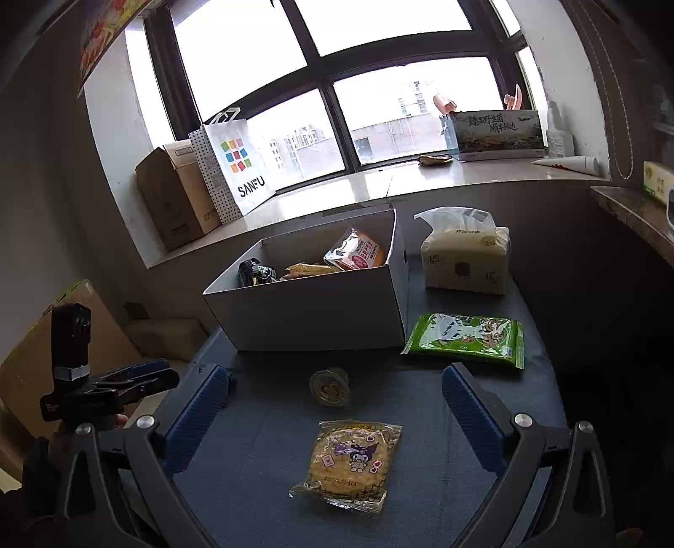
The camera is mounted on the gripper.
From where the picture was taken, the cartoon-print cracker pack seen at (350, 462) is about 19.6 cm away.
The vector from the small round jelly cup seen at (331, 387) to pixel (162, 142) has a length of 130.3 cm.
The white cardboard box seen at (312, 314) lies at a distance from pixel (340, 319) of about 3.6 cm.
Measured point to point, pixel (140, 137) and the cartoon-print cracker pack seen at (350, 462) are 129.4 cm apart.
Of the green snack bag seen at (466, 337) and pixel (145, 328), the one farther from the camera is pixel (145, 328).
